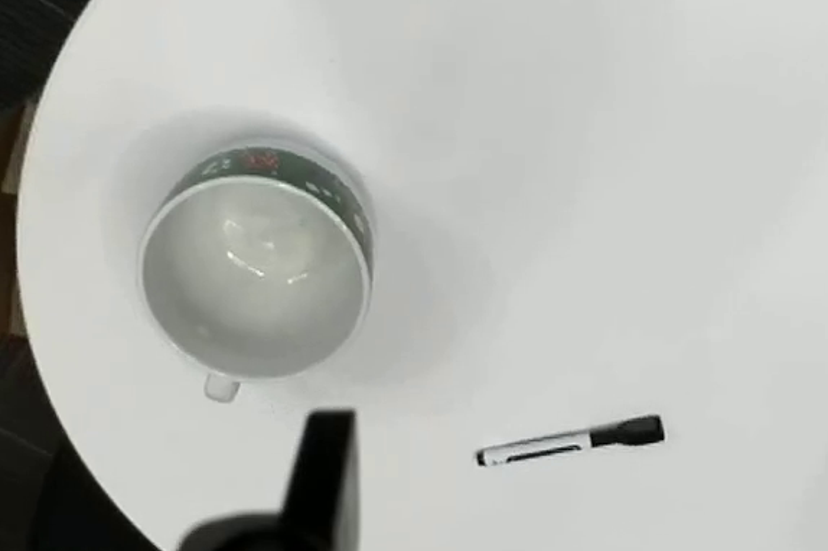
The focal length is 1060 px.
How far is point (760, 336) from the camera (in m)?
0.661
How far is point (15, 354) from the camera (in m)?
1.442
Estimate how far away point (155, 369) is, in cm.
66.9
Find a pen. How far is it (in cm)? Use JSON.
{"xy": [635, 433], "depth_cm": 69.4}
